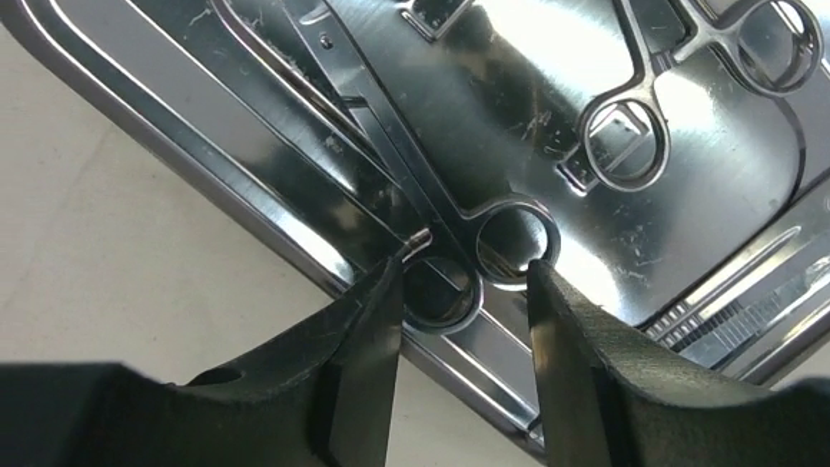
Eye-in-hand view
Forward distance along the tool axis, fingertips to the scissors located at x=717, y=33? In mm, please.
Answer: The scissors located at x=717, y=33 lie ahead of the gripper tips, along the gripper axis, by 48 mm.
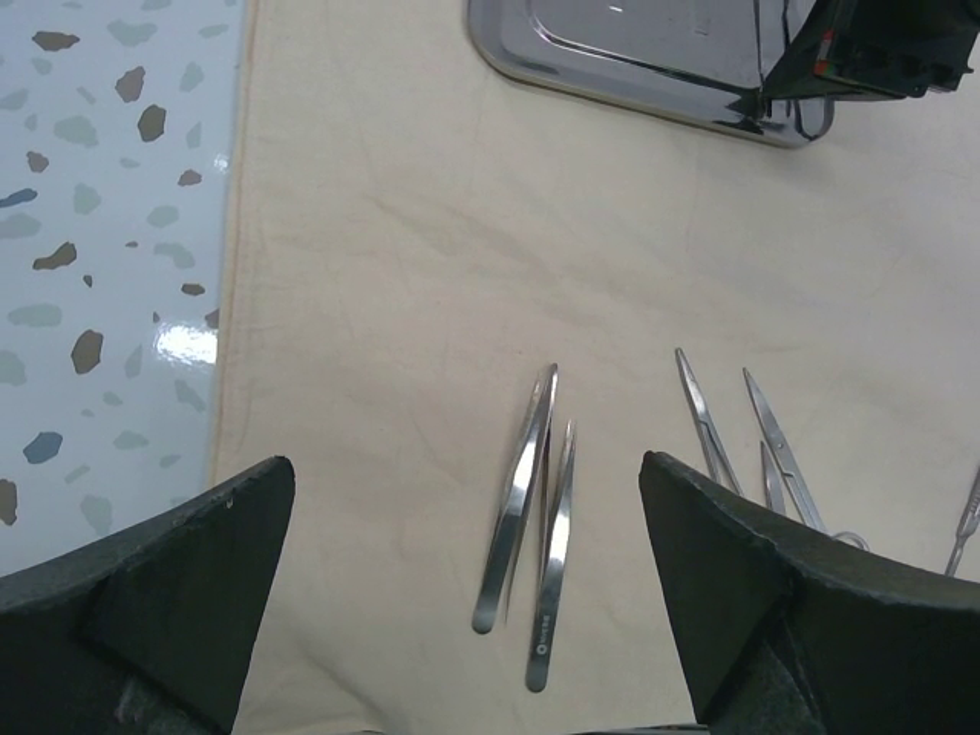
Forward distance along the tool axis, fingertips to the tweezers located at x=529, y=463? In mm, please.
Answer: The tweezers located at x=529, y=463 lie ahead of the gripper tips, along the gripper axis, by 85 mm.
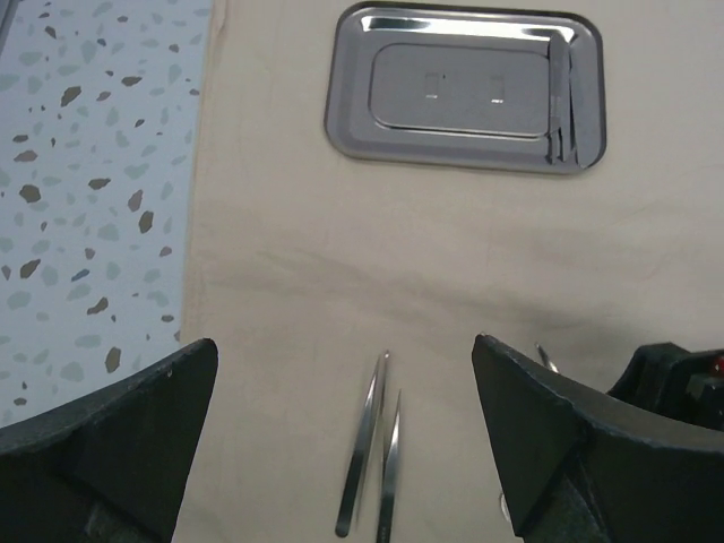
Forward distance along the tool axis, fingertips to the tweezers located at x=376, y=393? In mm, please.
Answer: The tweezers located at x=376, y=393 lie ahead of the gripper tips, along the gripper axis, by 77 mm.
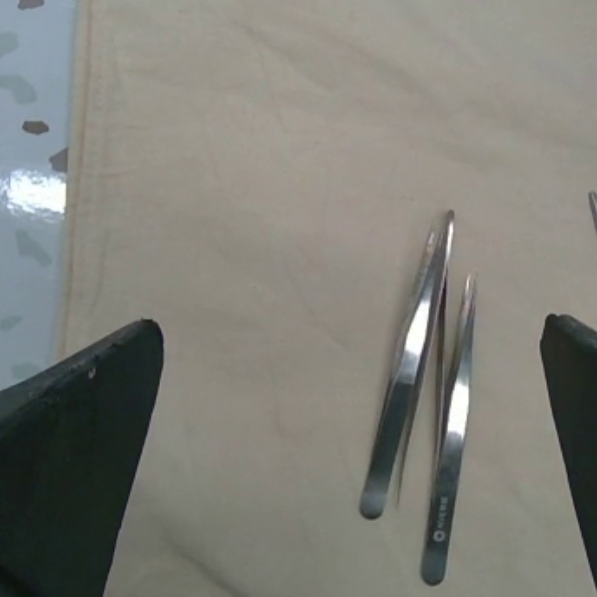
Forward distance along the tool axis, fingertips to the tweezers located at x=419, y=330? In mm, please.
Answer: The tweezers located at x=419, y=330 lie ahead of the gripper tips, along the gripper axis, by 83 mm.
